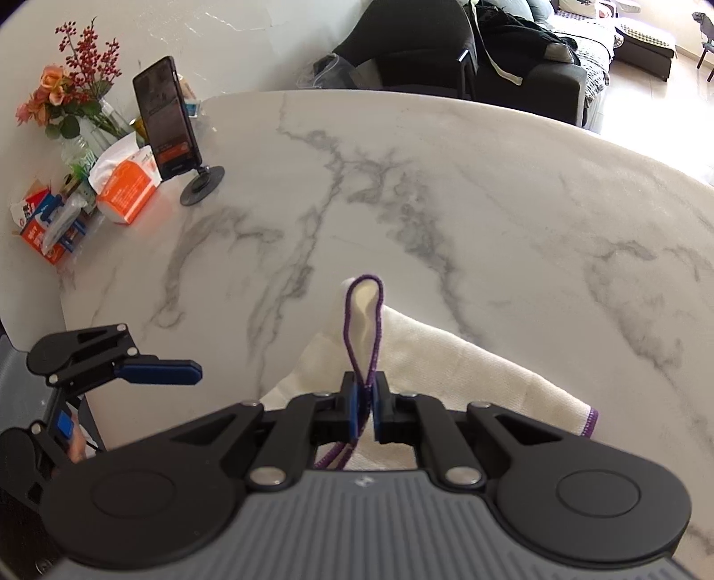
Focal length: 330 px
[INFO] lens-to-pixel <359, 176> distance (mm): 338
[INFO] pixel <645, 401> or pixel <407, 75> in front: pixel <645, 401>
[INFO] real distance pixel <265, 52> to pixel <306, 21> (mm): 201
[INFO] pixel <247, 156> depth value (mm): 439
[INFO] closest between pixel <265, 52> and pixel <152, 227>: pixel <152, 227>
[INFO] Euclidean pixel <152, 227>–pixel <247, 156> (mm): 184
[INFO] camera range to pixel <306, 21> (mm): 813
